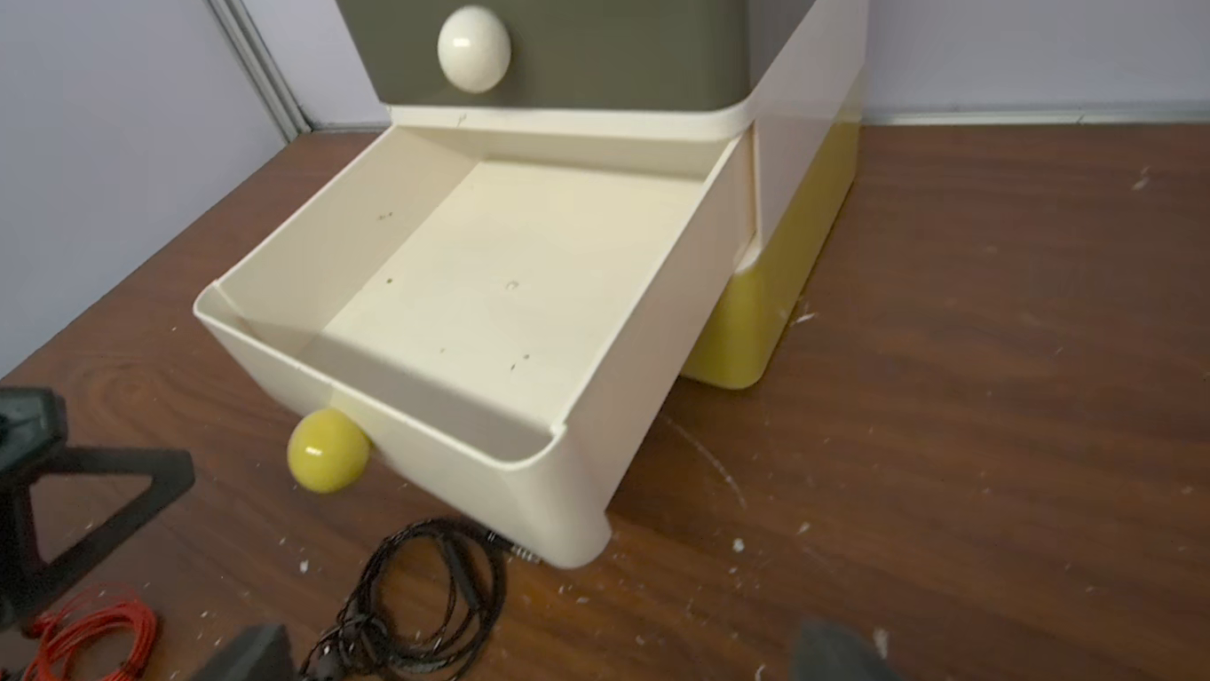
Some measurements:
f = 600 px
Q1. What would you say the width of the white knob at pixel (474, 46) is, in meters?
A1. 0.028 meters

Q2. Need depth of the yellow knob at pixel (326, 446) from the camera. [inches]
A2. 8.6 inches

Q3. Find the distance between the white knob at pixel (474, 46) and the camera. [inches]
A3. 9.1 inches

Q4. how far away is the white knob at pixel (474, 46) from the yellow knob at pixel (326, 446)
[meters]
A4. 0.152 meters

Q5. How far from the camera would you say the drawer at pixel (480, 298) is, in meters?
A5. 0.297 meters

